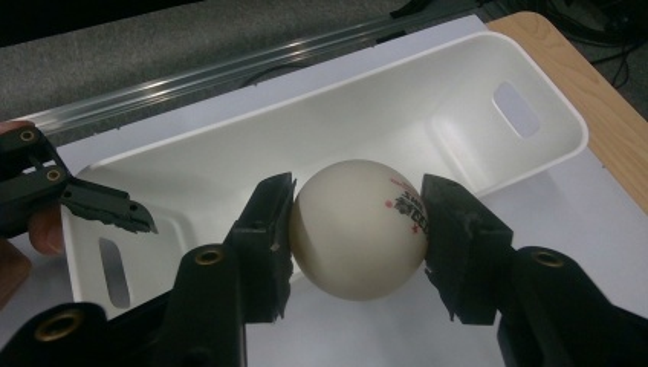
Q: Is point column 531, row 193 more remote from the camera than point column 489, row 190? Format: JSON
A: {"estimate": true}
Q: Say the depth of point column 610, row 68. Answer in mm. Format: JSON
A: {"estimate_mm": 1155}
Q: Please tell me whether point column 615, row 277 or point column 381, row 54 is farther from the camera. Format: JSON
A: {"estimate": "point column 381, row 54"}
Q: i need the depth for point column 90, row 40
Answer in mm. Format: JSON
A: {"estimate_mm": 1216}
Q: I need the actual distance from point column 489, row 190 to point column 531, row 193, not the on-screen one. Answer in mm. Format: JSON
A: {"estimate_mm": 135}
Q: Estimate the camera's range to point column 150, row 172. Answer in mm. Format: JSON
A: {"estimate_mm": 192}
